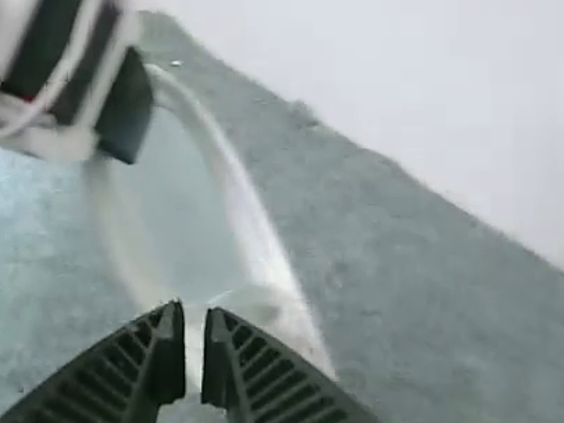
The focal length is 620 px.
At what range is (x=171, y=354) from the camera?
0.12 metres

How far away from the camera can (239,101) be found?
59.4cm

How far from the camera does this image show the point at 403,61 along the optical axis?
0.52 m

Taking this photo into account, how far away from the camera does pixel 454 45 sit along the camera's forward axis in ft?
1.58

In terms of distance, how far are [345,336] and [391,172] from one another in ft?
0.64

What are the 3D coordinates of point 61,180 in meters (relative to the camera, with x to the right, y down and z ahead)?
(-0.164, -0.023, 0.458)

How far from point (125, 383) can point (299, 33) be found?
0.52 meters

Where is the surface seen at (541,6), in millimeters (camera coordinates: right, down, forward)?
(173, -138, 432)

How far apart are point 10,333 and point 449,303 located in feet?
0.91

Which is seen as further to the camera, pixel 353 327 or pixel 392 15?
pixel 392 15

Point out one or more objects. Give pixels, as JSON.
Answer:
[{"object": "pouch", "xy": [182, 207]}]

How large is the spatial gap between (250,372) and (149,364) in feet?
0.06

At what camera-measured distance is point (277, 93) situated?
620mm

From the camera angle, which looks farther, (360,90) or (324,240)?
(360,90)

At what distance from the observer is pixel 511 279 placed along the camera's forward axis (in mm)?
461

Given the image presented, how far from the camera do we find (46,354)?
341 mm

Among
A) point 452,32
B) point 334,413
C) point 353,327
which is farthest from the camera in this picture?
point 452,32

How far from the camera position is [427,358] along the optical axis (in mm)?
390
